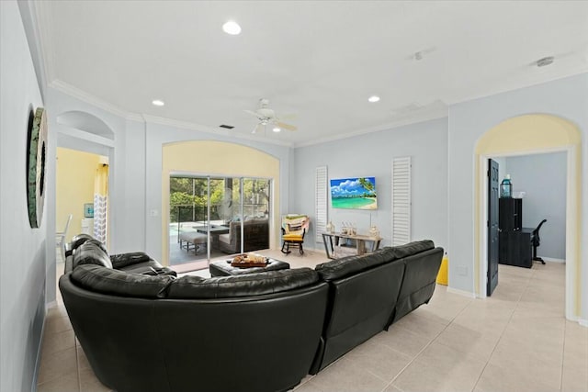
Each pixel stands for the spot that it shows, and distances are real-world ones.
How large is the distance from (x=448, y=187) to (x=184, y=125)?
16.3 ft

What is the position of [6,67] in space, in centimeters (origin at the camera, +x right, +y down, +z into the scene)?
(-138, -62, 129)

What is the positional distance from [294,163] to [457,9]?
5.75 metres

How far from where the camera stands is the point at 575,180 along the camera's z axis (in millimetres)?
3121

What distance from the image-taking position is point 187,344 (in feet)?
5.24

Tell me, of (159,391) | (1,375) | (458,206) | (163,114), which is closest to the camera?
(1,375)

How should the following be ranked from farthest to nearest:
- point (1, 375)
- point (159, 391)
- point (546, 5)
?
point (546, 5) → point (159, 391) → point (1, 375)

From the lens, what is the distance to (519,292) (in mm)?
4035

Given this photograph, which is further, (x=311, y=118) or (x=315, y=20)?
(x=311, y=118)

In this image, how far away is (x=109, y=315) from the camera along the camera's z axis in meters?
1.62

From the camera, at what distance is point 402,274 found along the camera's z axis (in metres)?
2.65

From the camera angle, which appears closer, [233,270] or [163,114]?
[233,270]

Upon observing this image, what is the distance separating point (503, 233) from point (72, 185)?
31.7ft

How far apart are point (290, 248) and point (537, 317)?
16.3ft

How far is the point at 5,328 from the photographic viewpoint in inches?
48.4

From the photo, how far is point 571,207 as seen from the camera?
3143 mm

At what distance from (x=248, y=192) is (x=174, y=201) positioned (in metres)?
1.87

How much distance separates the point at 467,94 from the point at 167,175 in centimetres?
532

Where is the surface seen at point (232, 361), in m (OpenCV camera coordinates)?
(-0.38, 1.03, 1.67)

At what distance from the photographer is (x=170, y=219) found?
17.9 feet

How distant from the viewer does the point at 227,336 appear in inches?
63.5

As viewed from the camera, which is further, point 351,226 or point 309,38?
point 351,226

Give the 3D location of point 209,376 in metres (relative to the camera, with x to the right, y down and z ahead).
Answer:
(-0.53, 1.14, 1.68)
